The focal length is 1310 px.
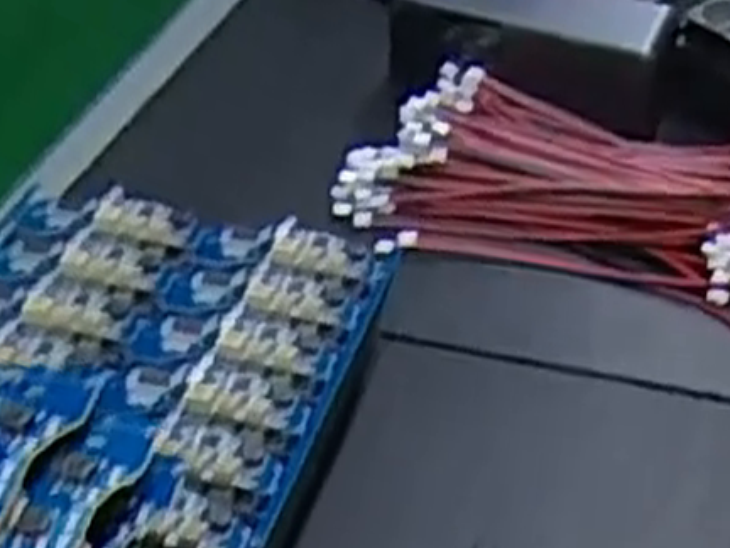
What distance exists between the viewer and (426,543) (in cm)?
52.0

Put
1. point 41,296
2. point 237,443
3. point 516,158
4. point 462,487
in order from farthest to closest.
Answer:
point 516,158
point 462,487
point 41,296
point 237,443

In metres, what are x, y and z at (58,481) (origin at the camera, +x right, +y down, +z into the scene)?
(-0.062, 0.043, 0.282)

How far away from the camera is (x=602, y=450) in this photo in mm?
493

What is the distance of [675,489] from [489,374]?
0.086m

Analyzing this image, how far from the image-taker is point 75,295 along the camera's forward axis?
46.0 centimetres

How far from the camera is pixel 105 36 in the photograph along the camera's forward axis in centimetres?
146.3

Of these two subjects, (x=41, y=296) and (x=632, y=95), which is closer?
(x=41, y=296)

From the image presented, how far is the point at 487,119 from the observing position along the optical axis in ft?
1.914

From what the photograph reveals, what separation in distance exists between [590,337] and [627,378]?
0.085 feet

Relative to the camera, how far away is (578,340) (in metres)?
0.504

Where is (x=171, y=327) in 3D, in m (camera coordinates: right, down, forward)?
(-0.062, 0.018, 0.448)

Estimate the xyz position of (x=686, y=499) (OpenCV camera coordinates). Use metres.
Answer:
(0.126, 0.088, 0.497)

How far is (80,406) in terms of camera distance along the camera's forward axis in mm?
290

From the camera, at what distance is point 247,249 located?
47.7 centimetres

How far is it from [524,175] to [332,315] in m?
0.150

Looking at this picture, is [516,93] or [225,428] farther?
[516,93]

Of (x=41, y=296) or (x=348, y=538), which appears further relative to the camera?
(x=348, y=538)

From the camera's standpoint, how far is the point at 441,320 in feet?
1.681

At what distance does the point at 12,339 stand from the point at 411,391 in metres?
0.143

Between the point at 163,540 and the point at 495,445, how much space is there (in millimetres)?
163

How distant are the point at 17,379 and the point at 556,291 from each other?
280 millimetres

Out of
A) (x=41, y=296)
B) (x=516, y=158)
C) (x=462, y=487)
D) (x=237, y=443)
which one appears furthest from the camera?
(x=516, y=158)
